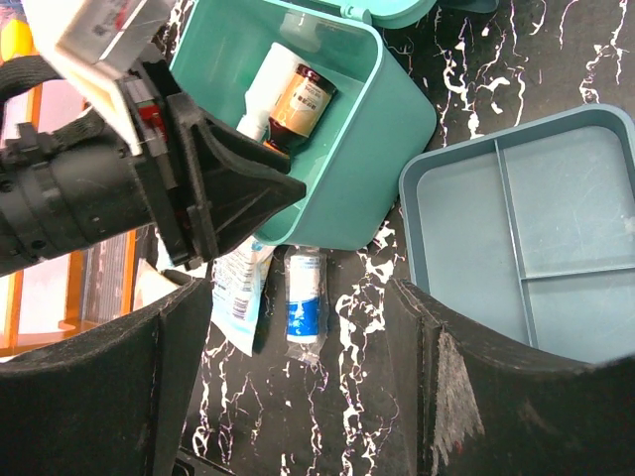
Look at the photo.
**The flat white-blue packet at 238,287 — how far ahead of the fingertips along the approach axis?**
Approx. 5.7 inches.

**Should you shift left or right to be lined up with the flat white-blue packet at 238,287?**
Left.

